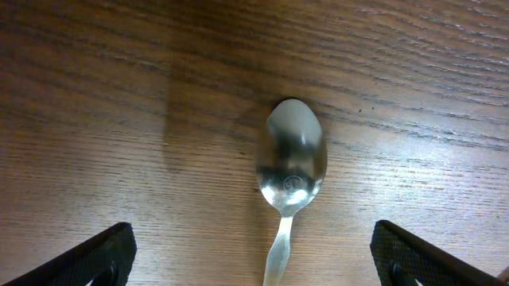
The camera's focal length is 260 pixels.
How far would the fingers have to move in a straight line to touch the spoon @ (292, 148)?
35 millimeters
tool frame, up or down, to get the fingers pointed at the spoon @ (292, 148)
up
